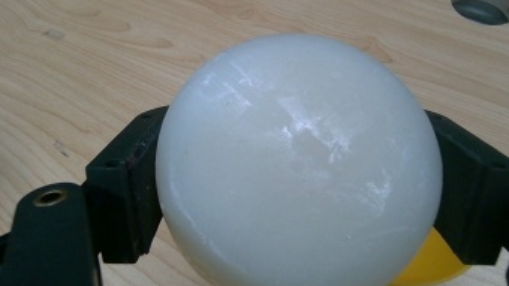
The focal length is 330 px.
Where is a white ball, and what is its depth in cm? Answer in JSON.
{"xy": [298, 157], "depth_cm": 6.8}
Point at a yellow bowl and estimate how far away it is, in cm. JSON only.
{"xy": [436, 265], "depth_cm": 12.4}
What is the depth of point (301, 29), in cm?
26.8
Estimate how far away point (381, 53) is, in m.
0.246
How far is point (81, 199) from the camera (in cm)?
6.3
